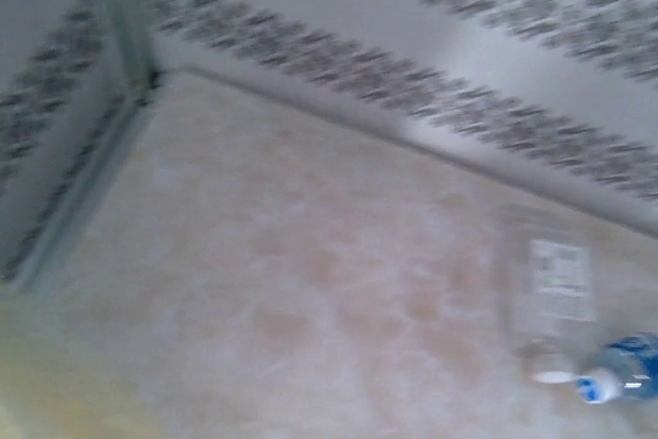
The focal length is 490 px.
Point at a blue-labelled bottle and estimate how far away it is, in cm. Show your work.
Position in the image: (637, 367)
Edges: (617, 342), (640, 399)
Size in pixels = √((640 - 617)² + (399 - 342)²) = 61 px
Physical size ≈ 5.8 cm
Distance from the camera = focal length · physical size / size in pixels = 490 · 5.8 / 61 = 46.6 cm
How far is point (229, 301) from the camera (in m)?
0.48
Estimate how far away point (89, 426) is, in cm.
41.1
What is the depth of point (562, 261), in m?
0.50
